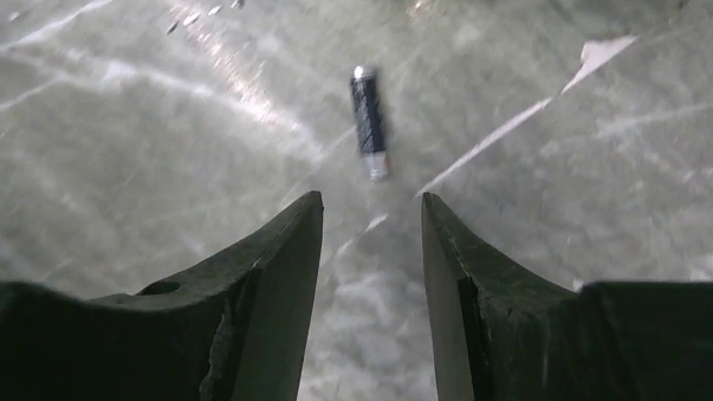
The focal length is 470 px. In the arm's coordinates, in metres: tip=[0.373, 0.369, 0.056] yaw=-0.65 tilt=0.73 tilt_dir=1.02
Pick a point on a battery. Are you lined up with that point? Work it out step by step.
Battery: at (369, 122)
Spot straight below the gripper: (382, 179)
Gap right in the image ≈ -0.005 m
Gap up in the image ≈ 0.023 m
Image right, in the arm's axes = (cos(yaw), sin(yaw)) = (cos(-0.65), sin(-0.65)) = (0.796, -0.605)
Image up, in the arm's axes = (-sin(yaw), cos(yaw)) = (0.605, 0.796)
Move = gap right × image right + gap up × image up = -0.005 × (0.796, -0.605) + 0.023 × (0.605, 0.796) = (0.010, 0.021) m
New position = tip + move = (0.373, 0.369) + (0.010, 0.021) = (0.383, 0.390) m
Distance to move = √(0.010² + 0.021²) = 0.023 m
Lined up (within 0.02 m)? 0.023 ≥ 0.02, so no
